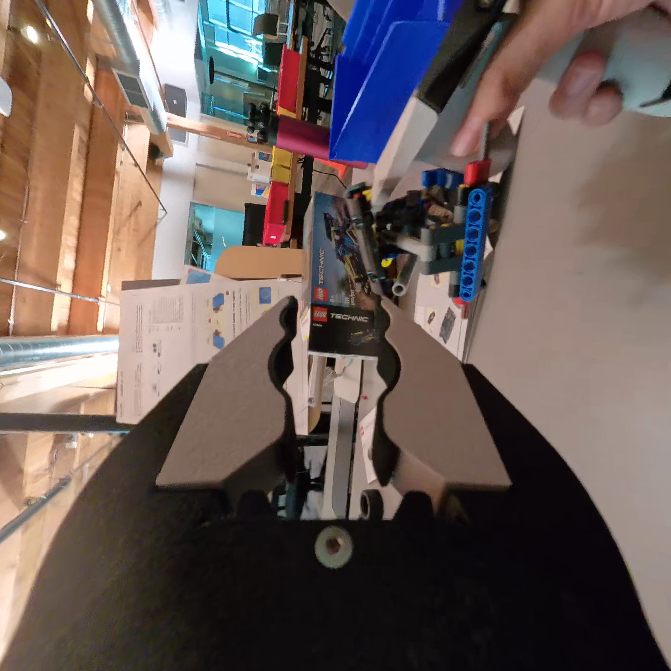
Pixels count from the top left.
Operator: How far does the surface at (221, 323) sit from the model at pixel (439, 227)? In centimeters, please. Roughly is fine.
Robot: About 52 centimeters, straight-line.
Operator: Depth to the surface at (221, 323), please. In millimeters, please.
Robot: About 592 millimeters.
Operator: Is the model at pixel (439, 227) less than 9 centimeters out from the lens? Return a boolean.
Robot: False
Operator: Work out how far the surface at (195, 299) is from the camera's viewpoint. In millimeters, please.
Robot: Approximately 605 millimeters.
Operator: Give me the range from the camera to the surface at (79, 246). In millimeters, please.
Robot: It's about 4741 millimeters away.
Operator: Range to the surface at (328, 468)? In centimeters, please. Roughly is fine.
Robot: Approximately 75 centimeters.
